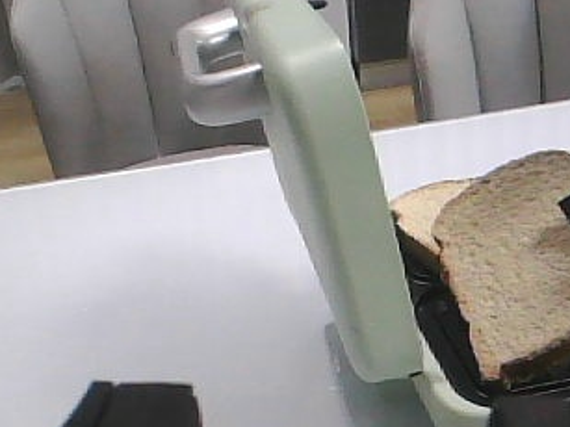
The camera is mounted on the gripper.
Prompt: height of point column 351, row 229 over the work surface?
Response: 17 centimeters.

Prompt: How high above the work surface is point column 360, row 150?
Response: 20 centimeters.

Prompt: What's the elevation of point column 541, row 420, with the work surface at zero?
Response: 26 centimeters.

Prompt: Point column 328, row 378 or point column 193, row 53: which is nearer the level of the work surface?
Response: Point column 328, row 378.

